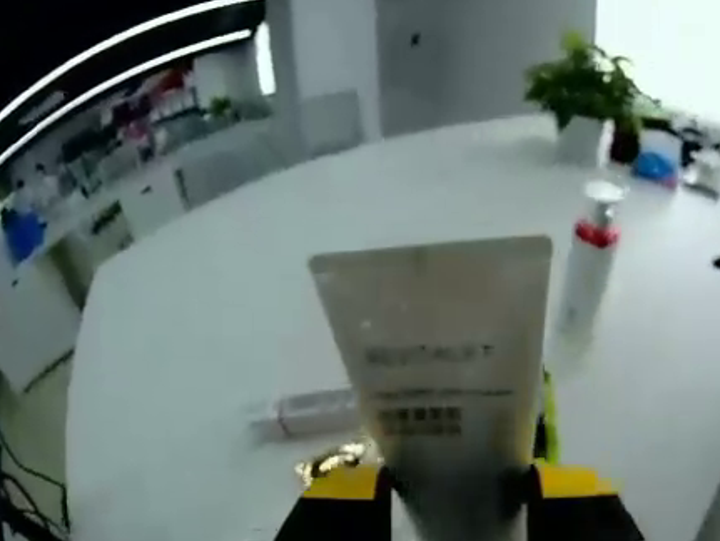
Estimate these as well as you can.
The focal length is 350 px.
- Compute the depth of the white table at (211, 321) in camera coordinates.
- 47.9cm
- Camera distance of the pale upright squeeze tube at (435, 388)?
- 8.7cm
- Tell me the distance from the camera to the red-collared pump bottle at (588, 257).
- 26.5cm
- What distance separates pixel (674, 122) from the camera?
- 96.9cm
- Check: pixel (470, 10) nearer than 90cm to camera? (yes/no)
- No
- pixel (675, 106) vs pixel (229, 47), which is further away
- Pixel (229, 47)
- What distance separates pixel (214, 515) from the camera?
- 24.2cm
- Which one is more in the foreground, pixel (259, 518) or pixel (565, 490)?
- Pixel (565, 490)
